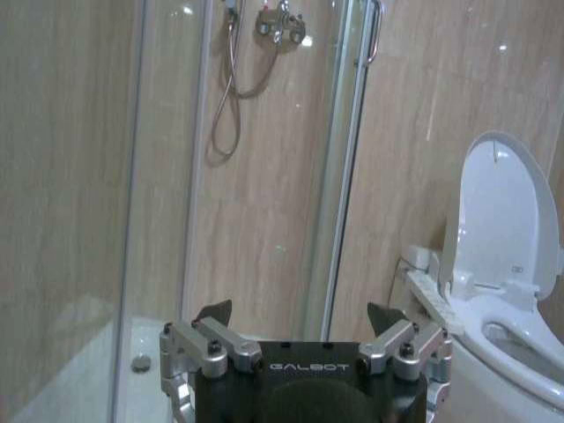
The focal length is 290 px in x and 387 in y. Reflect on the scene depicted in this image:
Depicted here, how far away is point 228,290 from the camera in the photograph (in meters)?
1.29

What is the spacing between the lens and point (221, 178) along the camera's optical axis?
1.25 metres

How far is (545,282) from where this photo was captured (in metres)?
1.08

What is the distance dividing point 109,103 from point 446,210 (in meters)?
1.46

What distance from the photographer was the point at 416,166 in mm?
1347

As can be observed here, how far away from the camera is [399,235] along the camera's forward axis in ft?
4.46

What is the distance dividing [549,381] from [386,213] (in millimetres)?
710

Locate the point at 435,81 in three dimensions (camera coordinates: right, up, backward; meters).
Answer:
(0.679, 0.458, -1.328)

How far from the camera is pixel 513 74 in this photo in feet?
4.48

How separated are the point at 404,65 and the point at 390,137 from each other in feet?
0.81

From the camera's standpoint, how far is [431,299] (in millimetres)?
1001

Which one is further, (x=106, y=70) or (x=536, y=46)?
(x=536, y=46)

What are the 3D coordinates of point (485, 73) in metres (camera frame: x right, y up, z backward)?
(0.922, 0.494, -1.350)

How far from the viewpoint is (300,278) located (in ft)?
4.32

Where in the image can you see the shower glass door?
(159, 203)

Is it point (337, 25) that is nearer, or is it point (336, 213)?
point (336, 213)

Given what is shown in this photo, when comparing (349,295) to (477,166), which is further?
(349,295)

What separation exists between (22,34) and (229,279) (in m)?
0.90
